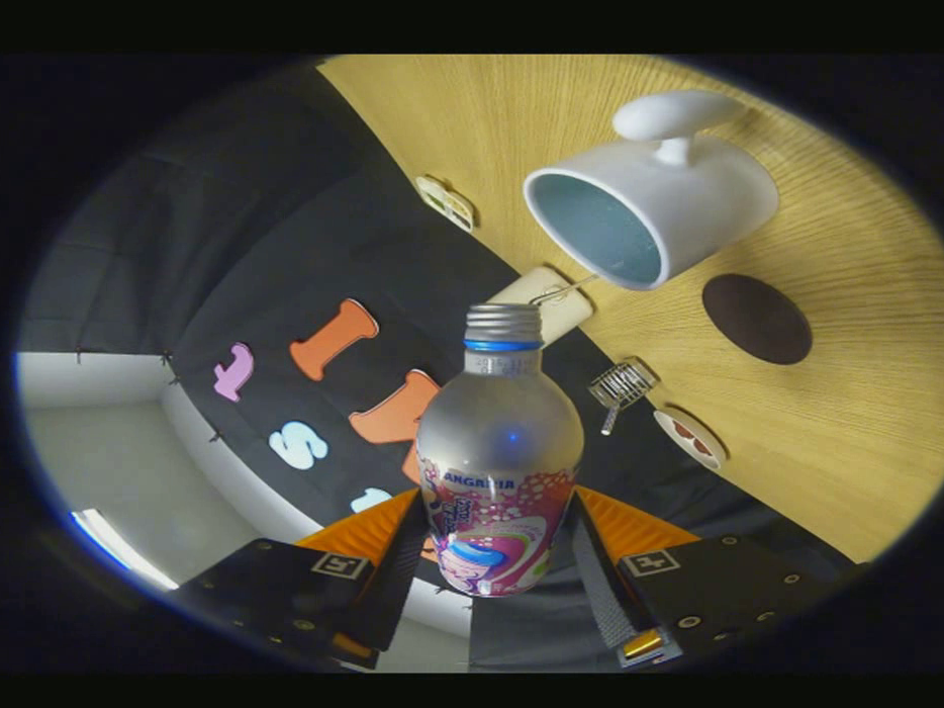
If the robot picked up the white cup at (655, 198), it would carry it to the small bottle by moving it to the left in the frame.
toward the small bottle, the camera-relative depth direction for the white cup: farther
The way the white cup must go, vertically in the frame, to land at the small bottle is down.
